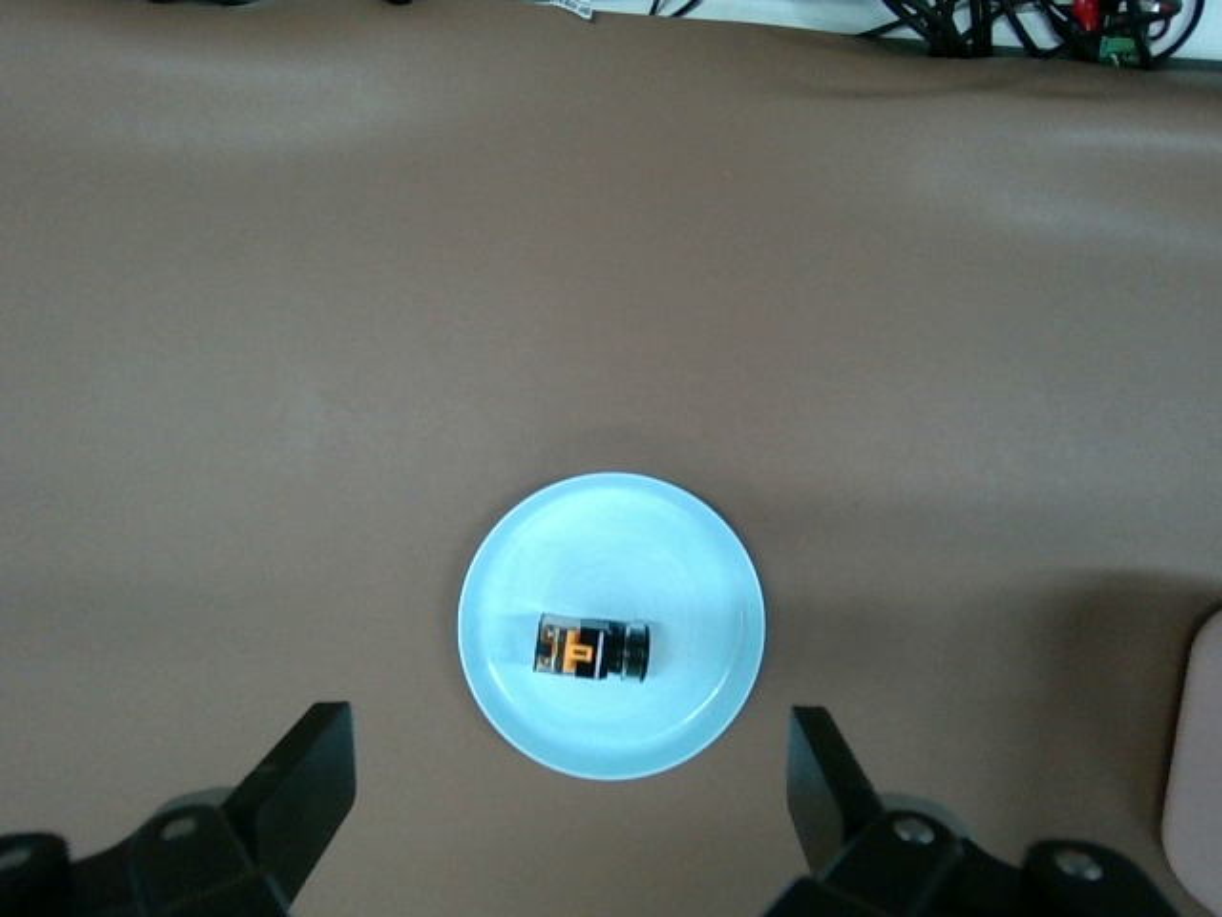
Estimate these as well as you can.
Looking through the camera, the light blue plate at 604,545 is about 46.2 centimetres away.
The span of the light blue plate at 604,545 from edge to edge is 18.7 centimetres.
